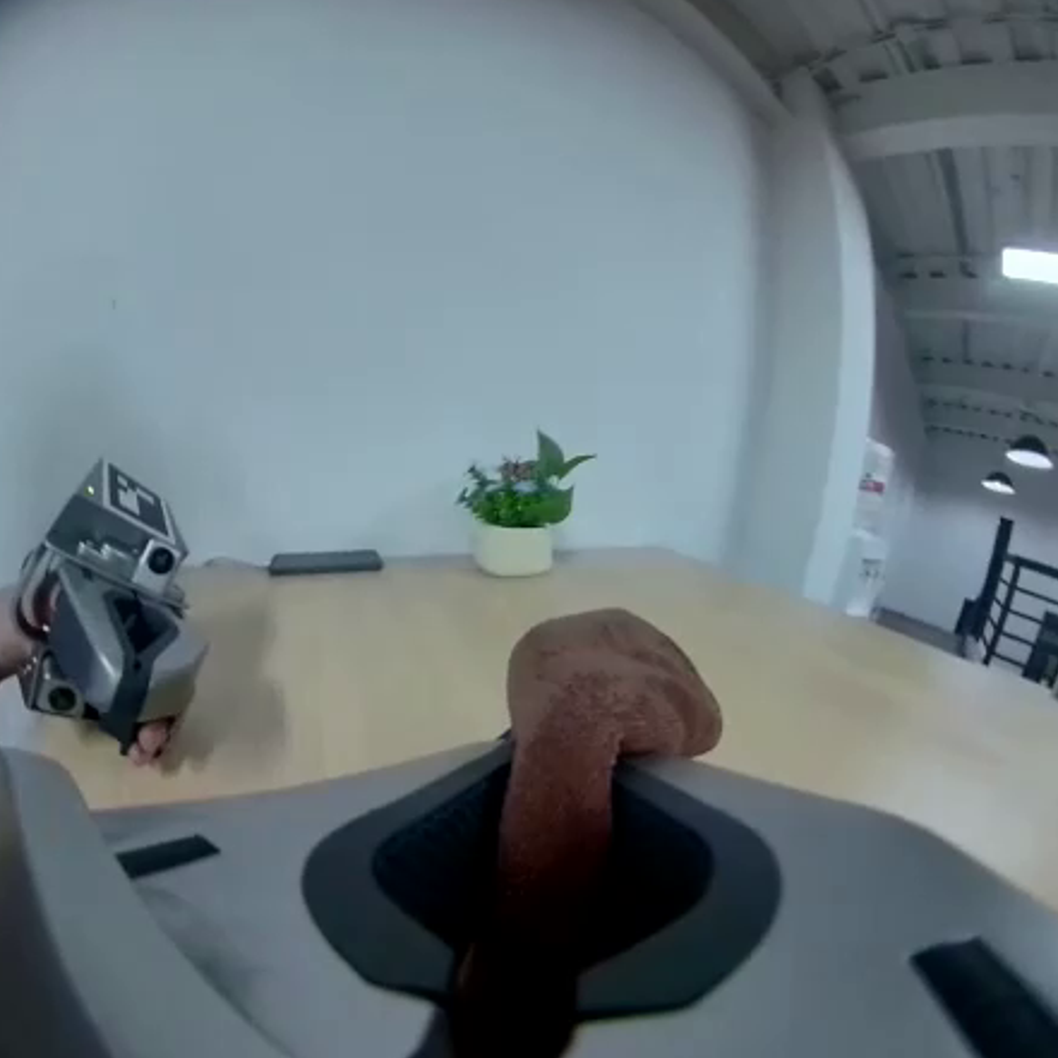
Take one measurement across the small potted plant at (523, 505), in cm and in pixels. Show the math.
Real size ≈ 15.9 cm
Edges: (468, 485), (562, 520)
Size in the image = √((562 - 468)² + (520 - 485)²) = 100 px
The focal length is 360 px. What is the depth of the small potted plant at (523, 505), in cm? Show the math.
Depth = focal length · real size / size in the image = 360 · 15.9 / 100 = 57.2 cm
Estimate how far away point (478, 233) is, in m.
0.514
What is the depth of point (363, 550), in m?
0.554
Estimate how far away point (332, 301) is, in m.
0.433
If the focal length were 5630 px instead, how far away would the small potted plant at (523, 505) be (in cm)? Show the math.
Depth = focal length · real size / size in the image = 5630 · 15.9 / 100 = 895.2 cm
